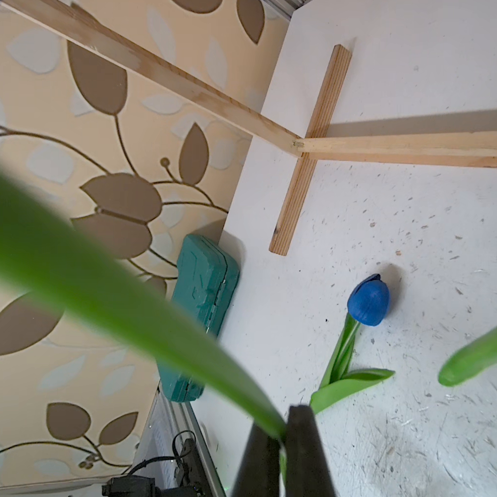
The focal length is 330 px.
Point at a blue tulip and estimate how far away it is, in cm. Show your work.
Location: (370, 297)
Edges: (356, 319), (384, 282)
Span in pixels = √((384 - 356)² + (319 - 282)²) = 46 px
Physical span ≈ 3.8 cm
Depth = focal length × physical span / span in pixels = 330 × 3.8 / 46 = 27.3 cm
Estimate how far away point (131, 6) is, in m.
0.546
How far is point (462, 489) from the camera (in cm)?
22.1
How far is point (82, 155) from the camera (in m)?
0.566
